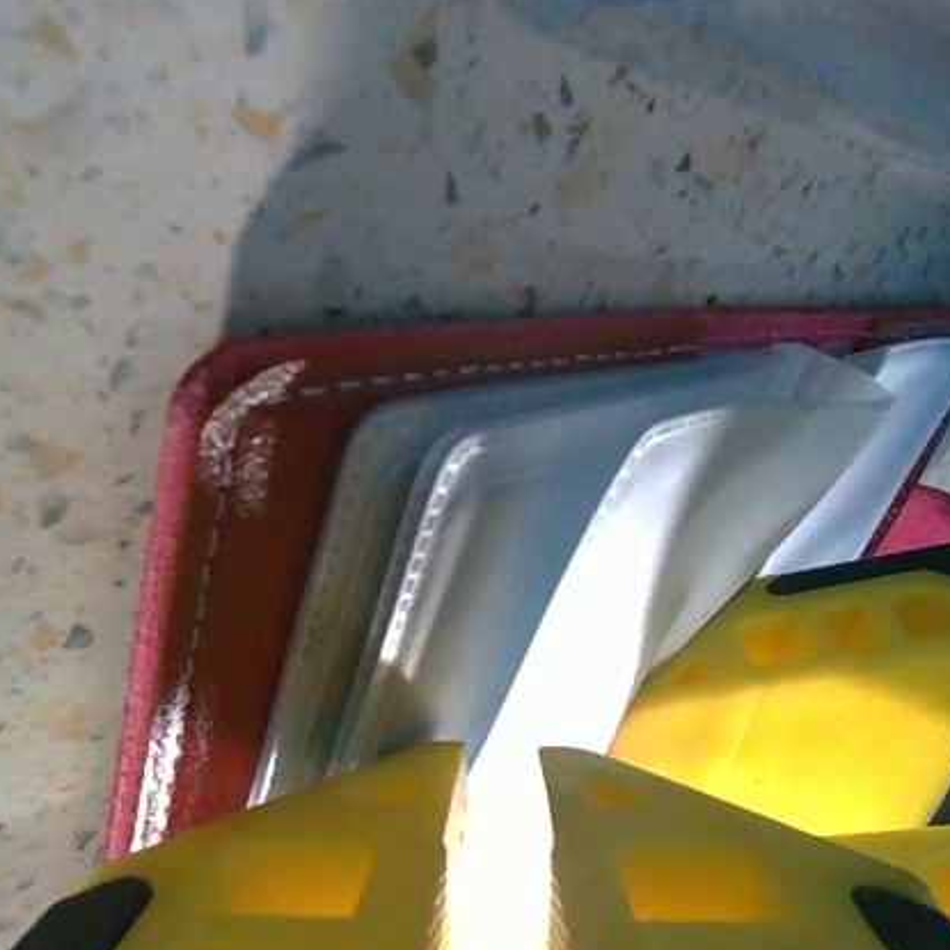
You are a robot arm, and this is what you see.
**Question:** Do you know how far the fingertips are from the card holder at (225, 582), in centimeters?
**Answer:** Close to 4.2 centimeters.

